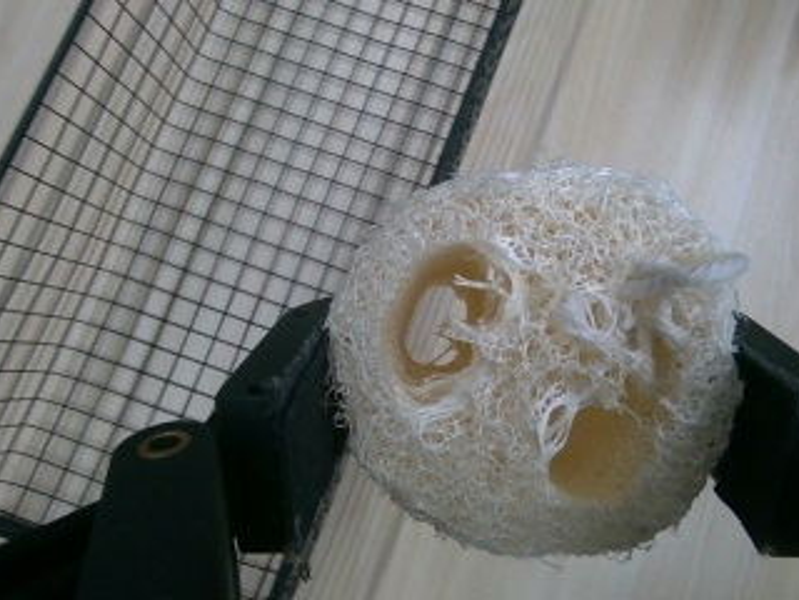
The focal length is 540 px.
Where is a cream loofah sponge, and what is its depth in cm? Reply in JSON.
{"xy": [538, 363], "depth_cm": 7.6}
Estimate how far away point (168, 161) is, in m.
0.268
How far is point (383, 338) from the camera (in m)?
0.081
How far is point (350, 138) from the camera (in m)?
0.272
